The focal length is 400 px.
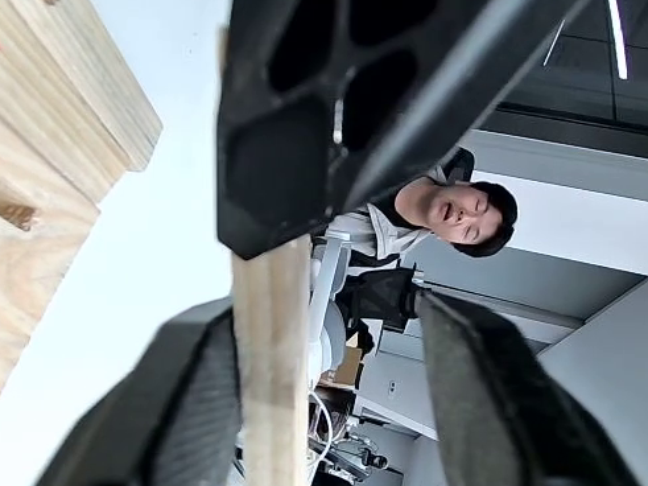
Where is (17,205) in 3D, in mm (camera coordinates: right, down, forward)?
(-128, -15, 175)

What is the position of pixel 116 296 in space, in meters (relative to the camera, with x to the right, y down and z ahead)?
(-0.144, 0.038, 0.282)

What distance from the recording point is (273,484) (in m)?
0.10

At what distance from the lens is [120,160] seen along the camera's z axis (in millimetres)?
233

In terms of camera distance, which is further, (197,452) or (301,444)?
(301,444)

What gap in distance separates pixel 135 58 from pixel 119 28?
0.02m

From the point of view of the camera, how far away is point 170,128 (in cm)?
31.0

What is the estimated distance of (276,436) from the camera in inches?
3.71

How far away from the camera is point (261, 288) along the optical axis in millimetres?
79

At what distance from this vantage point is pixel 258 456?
0.10 m

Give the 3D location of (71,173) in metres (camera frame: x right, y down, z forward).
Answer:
(-0.122, -0.033, 0.202)

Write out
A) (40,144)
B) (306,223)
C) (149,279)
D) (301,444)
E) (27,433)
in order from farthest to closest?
(149,279), (27,433), (40,144), (301,444), (306,223)

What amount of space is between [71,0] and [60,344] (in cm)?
18.0

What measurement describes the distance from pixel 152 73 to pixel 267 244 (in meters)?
0.26

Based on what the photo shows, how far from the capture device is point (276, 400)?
0.297 feet

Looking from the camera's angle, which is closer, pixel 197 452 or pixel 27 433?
pixel 197 452

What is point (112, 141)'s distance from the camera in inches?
8.85

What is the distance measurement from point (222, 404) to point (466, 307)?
54mm

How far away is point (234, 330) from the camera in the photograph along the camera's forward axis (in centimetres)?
8.5

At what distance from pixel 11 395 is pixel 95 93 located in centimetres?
16.3

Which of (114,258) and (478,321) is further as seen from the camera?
(114,258)

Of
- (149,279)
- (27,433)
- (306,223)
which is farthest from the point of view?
(149,279)
